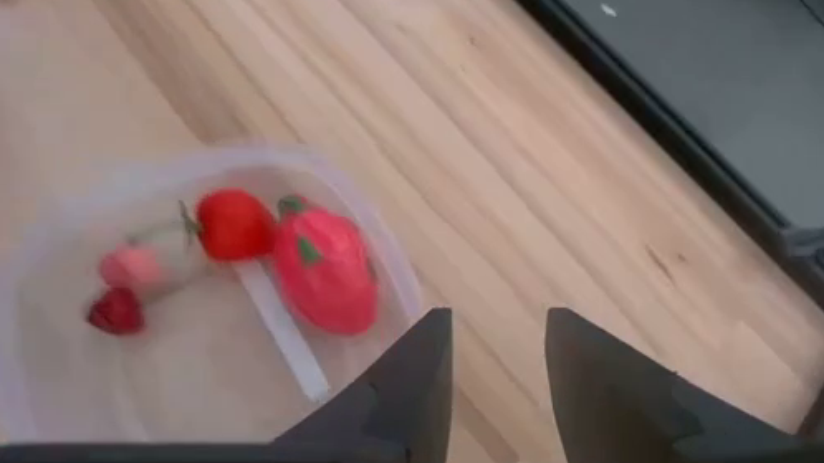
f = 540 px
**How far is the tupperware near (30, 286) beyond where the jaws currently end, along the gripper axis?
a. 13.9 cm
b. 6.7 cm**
a. 13.9 cm

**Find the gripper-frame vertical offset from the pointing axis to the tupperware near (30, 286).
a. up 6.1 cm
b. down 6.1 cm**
b. down 6.1 cm

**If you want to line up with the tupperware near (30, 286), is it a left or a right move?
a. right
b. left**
b. left

